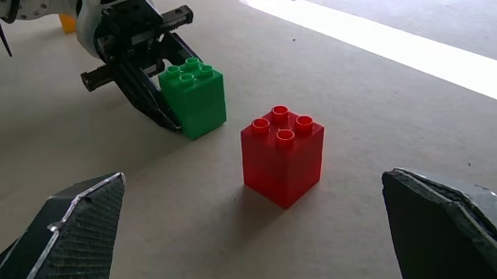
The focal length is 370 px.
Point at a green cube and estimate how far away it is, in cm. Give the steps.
Position in the image: (191, 85)
Endpoints: (182, 65), (215, 128)
Size in pixels = √((215 - 182)² + (128 - 65)²) = 71 px
True size ≈ 4.7 cm
Depth = focal length × true size / size in pixels = 370 × 4.7 / 71 = 24.5 cm
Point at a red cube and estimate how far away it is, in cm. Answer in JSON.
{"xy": [281, 144], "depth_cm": 17.6}
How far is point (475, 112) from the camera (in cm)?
23.5
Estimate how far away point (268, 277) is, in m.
0.162
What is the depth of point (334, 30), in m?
0.355
